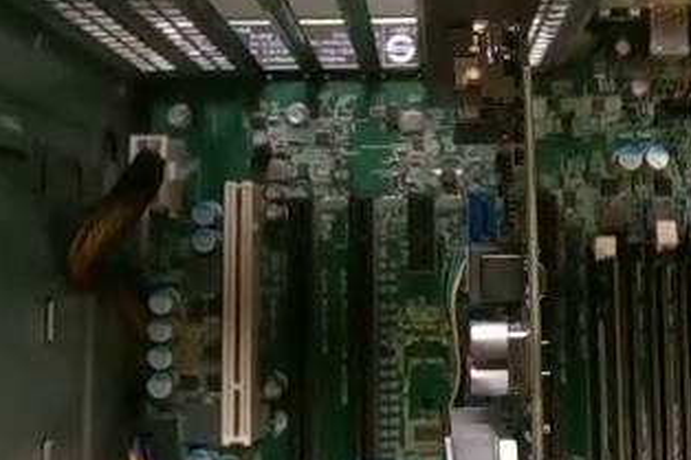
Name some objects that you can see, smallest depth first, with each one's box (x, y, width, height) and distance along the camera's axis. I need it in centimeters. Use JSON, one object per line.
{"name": "white PCI slot", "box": [220, 183, 40, 264], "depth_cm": 28.9}
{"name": "black RAM slot", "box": [407, 194, 31, 77], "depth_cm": 29.6}

